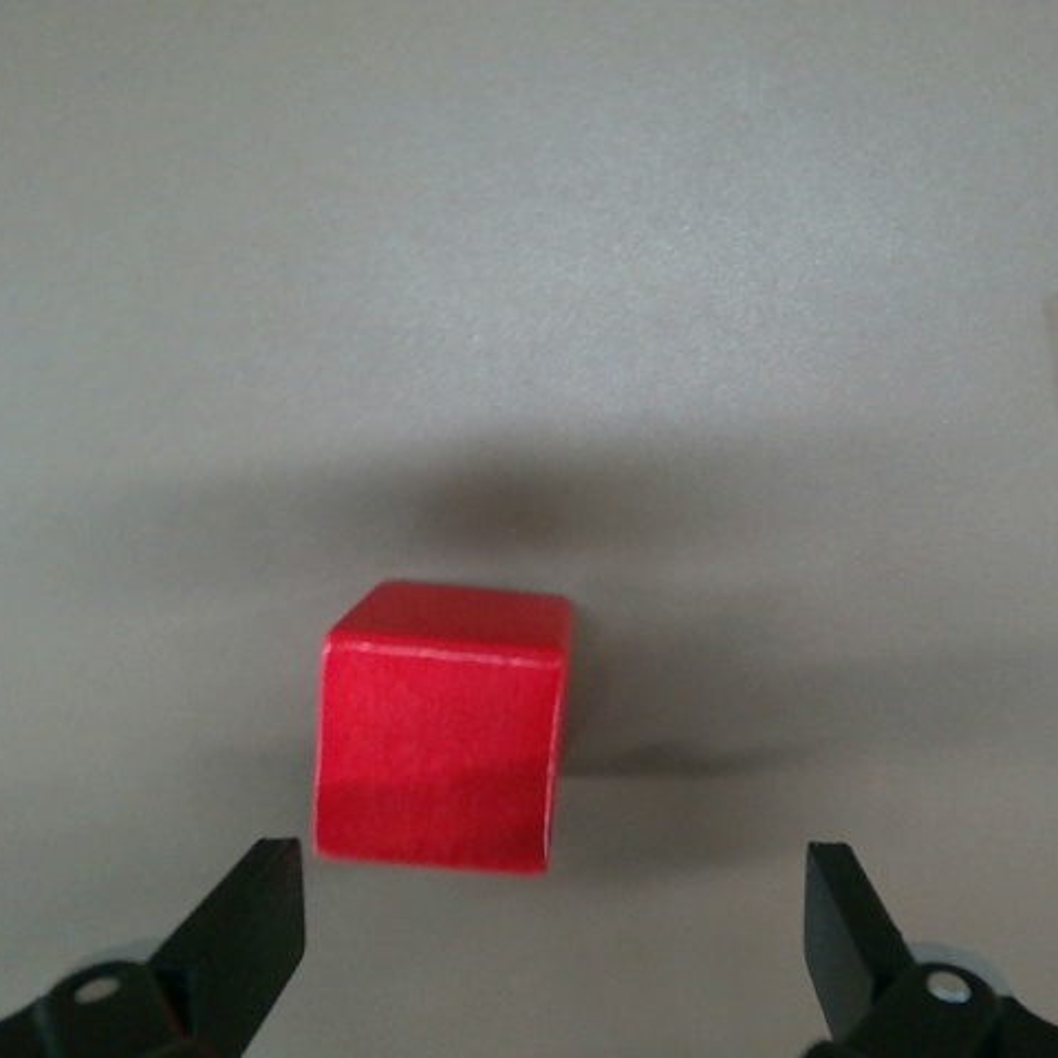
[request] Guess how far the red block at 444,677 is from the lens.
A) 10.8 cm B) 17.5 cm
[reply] B
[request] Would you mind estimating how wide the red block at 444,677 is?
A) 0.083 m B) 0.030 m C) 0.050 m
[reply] C
